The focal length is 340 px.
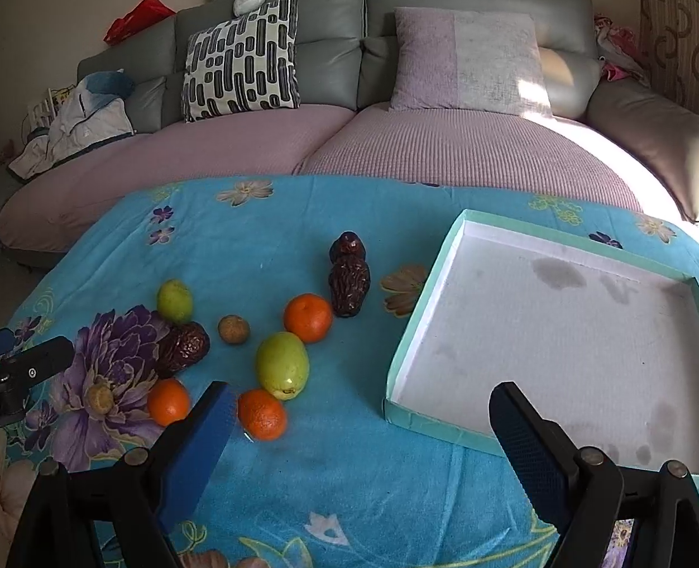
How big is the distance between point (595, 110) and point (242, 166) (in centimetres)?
94.7

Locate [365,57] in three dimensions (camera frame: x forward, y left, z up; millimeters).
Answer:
(893, -44, 704)

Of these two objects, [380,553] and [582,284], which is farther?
[582,284]

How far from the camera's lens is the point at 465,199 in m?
0.41

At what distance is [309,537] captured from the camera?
0.519 feet

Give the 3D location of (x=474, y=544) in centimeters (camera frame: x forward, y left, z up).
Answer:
(14.4, -7.0, -14.8)

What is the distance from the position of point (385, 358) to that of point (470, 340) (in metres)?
0.07

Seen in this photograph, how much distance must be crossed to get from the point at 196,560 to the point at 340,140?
2.174 feet

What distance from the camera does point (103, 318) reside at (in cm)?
30.3

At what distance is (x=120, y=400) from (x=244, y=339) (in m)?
0.13

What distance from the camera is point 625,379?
200 mm

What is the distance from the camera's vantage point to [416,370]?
0.784 ft

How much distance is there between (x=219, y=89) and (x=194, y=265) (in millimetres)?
738

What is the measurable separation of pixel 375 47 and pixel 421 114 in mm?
395

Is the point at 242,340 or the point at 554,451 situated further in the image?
the point at 242,340

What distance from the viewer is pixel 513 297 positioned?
0.28 m

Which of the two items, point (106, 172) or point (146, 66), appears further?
point (146, 66)

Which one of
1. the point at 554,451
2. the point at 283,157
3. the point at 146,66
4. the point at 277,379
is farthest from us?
the point at 146,66

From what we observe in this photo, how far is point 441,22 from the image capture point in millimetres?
683

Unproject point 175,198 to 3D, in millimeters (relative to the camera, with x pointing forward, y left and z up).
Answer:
(486, 280, 138)

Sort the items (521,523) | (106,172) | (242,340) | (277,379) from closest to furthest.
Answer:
(521,523) → (277,379) → (242,340) → (106,172)

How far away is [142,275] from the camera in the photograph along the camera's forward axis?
35.7 centimetres

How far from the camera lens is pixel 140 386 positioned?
0.24 m
